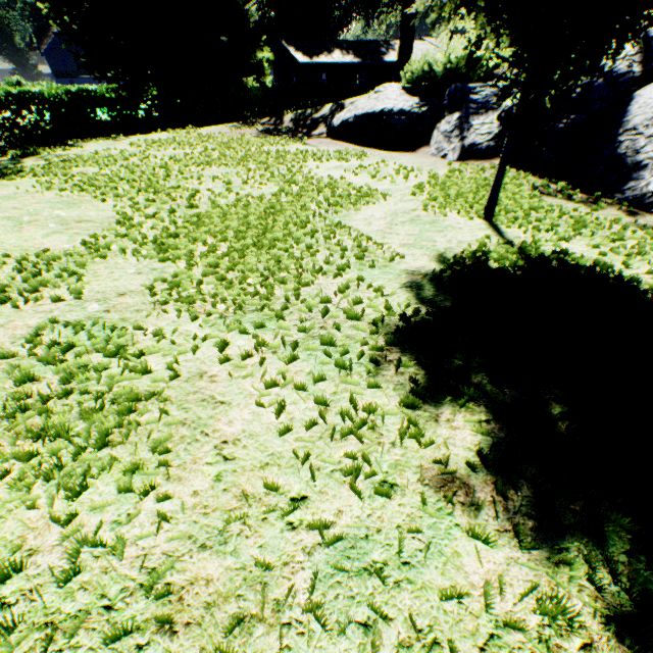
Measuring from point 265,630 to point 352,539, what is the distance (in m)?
0.46

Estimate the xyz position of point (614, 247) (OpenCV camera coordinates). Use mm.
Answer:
(3245, -890, 3676)

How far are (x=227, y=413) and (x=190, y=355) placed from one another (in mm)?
673

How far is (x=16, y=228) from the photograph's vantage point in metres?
4.44

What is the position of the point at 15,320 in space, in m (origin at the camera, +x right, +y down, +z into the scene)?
(-2.63, -0.05, 2.76)

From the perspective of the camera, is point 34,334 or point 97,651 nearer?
point 97,651

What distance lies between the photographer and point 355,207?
4.89 m

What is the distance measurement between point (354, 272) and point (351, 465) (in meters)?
2.18

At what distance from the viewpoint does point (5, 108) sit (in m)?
15.1

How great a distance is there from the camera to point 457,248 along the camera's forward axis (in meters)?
3.86

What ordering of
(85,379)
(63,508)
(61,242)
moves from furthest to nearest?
(61,242), (85,379), (63,508)

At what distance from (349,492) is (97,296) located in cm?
295

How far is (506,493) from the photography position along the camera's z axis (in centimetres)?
162

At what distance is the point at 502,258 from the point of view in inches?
141

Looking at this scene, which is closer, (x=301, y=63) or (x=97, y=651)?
(x=97, y=651)

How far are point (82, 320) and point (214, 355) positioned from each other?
1.30m

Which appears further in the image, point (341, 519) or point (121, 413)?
point (121, 413)

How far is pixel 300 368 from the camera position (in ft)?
7.63

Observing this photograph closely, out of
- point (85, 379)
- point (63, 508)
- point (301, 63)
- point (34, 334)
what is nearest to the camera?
point (63, 508)

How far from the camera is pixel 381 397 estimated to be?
2107mm

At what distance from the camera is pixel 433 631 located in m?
1.22

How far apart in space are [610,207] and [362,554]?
602 centimetres

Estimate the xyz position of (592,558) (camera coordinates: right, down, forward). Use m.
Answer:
(1.13, 0.99, 1.39)
